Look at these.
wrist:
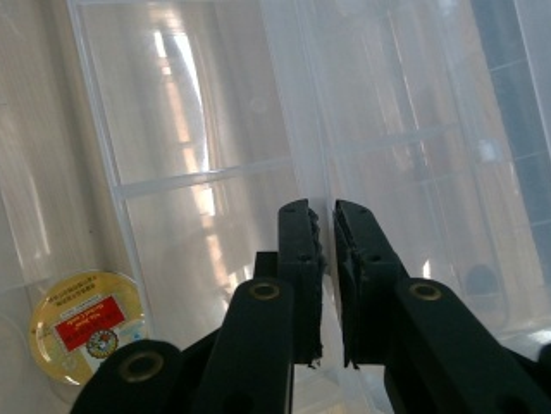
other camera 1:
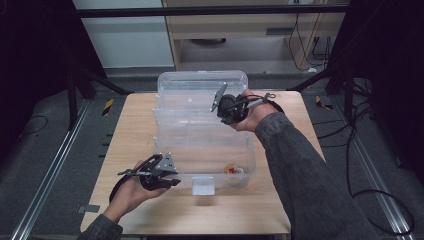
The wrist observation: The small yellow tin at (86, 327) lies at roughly 23 centimeters from the camera.
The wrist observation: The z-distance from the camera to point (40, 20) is 27 centimeters.
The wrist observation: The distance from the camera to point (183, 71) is 29 centimeters.
